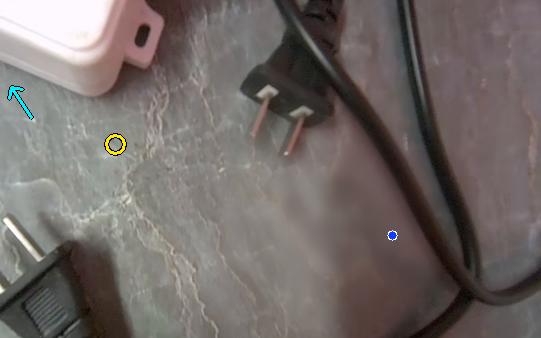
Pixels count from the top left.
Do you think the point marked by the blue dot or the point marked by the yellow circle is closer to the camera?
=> The point marked by the yellow circle
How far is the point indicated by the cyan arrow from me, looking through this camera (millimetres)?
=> 90 mm
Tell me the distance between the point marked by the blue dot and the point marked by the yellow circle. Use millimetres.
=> 106 mm
